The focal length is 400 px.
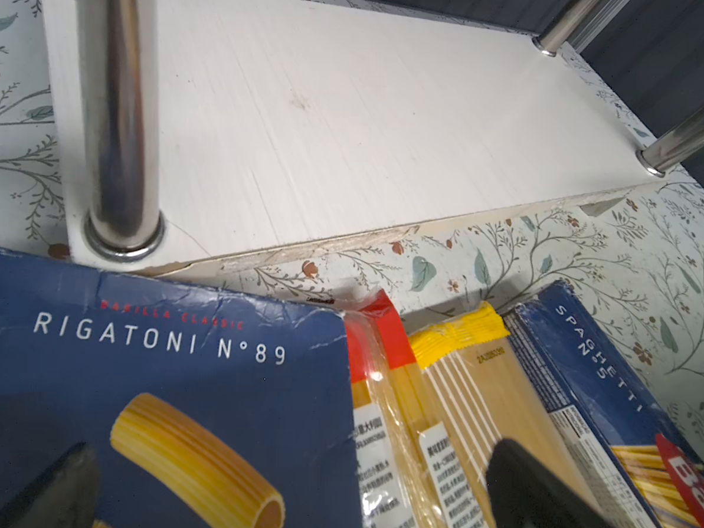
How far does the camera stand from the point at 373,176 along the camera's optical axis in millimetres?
231

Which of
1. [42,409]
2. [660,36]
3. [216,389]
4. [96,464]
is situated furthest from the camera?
[660,36]

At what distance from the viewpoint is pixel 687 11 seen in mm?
669

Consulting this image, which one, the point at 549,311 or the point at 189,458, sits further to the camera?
the point at 549,311

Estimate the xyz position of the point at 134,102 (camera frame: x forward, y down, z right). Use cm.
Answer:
(9.0, -3.8, -5.5)

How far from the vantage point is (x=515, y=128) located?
335 mm

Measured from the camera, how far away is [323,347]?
0.532ft

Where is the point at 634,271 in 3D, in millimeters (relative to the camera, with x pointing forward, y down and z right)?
(438, 4, 270)

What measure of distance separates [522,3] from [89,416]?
806mm

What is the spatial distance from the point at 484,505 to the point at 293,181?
17.5 cm

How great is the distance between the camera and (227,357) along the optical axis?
14.4 cm

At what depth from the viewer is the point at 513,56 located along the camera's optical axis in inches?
16.23

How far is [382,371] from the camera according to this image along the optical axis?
0.20 meters

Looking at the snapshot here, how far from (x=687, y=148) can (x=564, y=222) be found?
107 mm

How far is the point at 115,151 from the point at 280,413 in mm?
99

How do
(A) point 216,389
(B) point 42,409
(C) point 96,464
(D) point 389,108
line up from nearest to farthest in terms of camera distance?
(C) point 96,464
(B) point 42,409
(A) point 216,389
(D) point 389,108

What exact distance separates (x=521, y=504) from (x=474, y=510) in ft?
0.42

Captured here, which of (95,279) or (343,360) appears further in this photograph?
(343,360)

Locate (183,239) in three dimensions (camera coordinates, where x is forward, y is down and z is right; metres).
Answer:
(0.157, -0.010, -0.071)

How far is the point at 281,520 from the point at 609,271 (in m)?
0.39

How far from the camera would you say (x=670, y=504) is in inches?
9.77

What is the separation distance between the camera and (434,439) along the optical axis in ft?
0.67

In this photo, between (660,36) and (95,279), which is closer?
(95,279)
